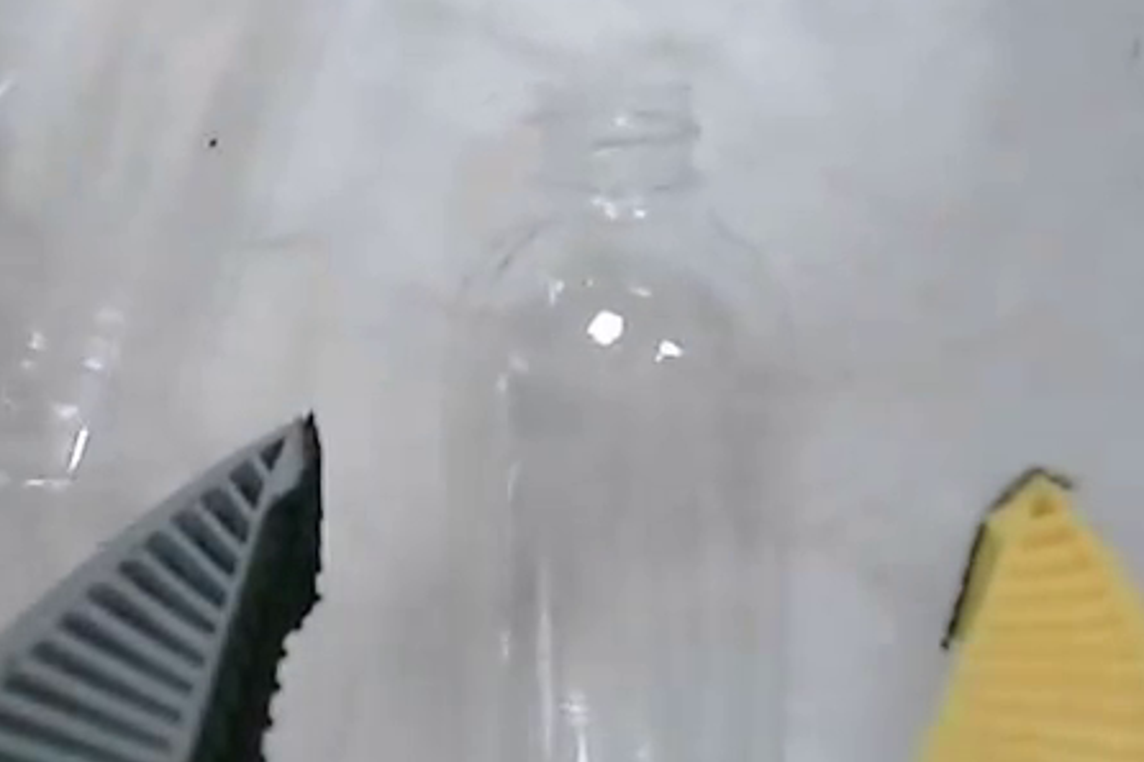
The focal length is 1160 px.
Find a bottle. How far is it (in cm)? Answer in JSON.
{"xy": [614, 414], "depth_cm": 16.7}
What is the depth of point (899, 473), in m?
0.161
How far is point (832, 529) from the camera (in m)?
0.164
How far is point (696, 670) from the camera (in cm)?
17.2
